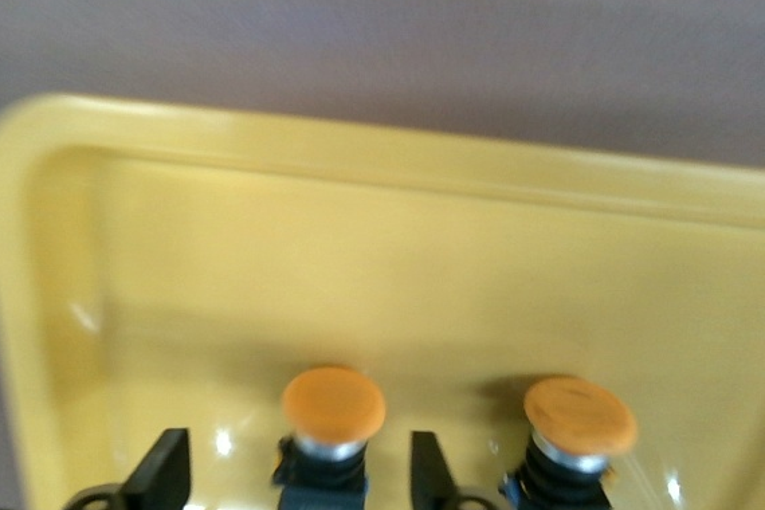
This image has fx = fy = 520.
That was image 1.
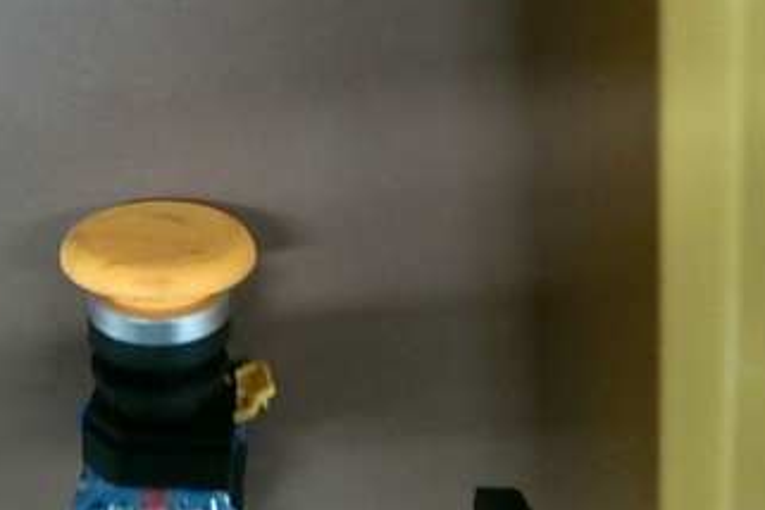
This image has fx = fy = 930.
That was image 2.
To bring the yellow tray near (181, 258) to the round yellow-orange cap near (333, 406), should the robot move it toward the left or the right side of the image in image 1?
right
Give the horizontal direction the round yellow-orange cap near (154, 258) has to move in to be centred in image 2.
right
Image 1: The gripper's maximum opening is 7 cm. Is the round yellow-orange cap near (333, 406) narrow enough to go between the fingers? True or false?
true
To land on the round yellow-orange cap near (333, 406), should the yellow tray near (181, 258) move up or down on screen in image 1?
down
